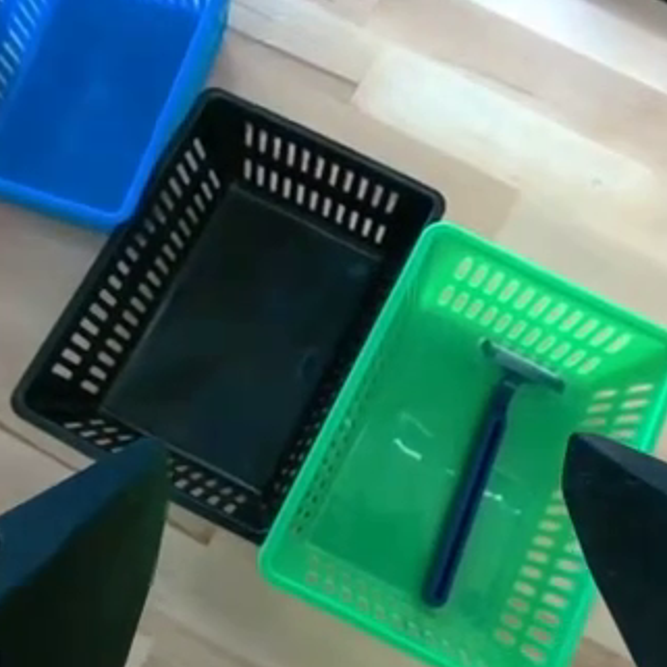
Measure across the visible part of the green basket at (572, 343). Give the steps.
Physical span ≈ 15.3 cm
Opposite edges: (396, 647), (574, 286)
Span in the image = √((574 - 396)² + (647 - 286)²) = 402 px
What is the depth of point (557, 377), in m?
0.30
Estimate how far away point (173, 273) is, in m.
0.31
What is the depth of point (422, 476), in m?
0.30
